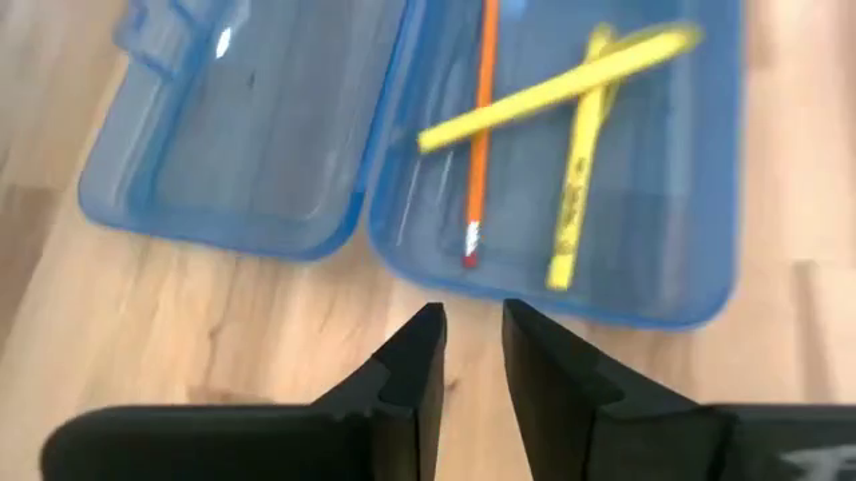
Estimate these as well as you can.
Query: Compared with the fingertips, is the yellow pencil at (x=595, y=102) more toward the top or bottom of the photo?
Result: Top.
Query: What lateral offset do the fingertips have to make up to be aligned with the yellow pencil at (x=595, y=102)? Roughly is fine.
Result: Right 7 centimetres.
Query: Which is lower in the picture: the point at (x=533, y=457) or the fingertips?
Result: The point at (x=533, y=457).
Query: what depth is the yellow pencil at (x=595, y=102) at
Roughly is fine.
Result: 20 centimetres.
